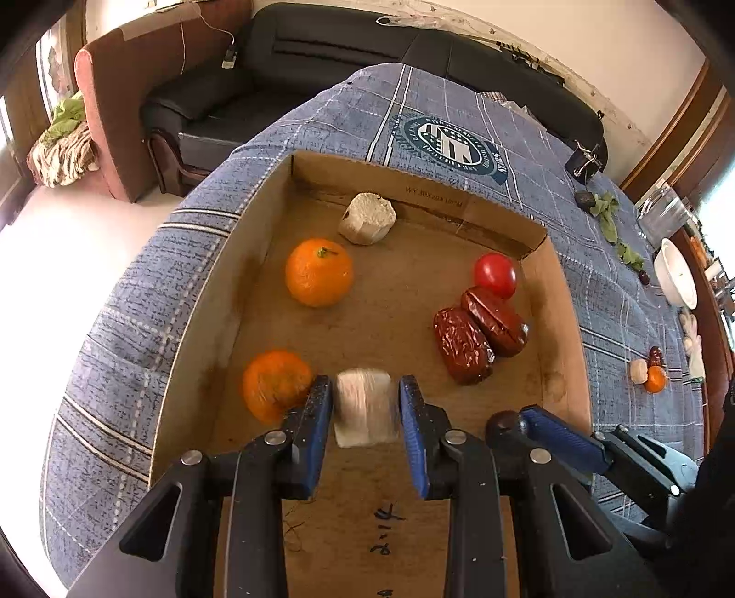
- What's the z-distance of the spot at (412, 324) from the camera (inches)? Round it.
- About 6 in from the camera.
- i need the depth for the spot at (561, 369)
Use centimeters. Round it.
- I'd say 15 cm.
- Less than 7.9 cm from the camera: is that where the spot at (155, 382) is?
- no
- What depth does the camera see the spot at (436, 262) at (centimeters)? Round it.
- It's about 19 cm away.
